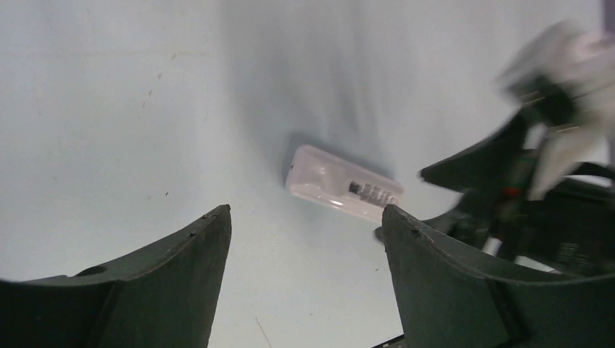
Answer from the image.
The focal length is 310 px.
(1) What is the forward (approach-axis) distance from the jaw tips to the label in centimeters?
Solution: 10.2 centimeters or so.
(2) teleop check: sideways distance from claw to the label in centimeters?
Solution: Should be 6.4 centimeters right.
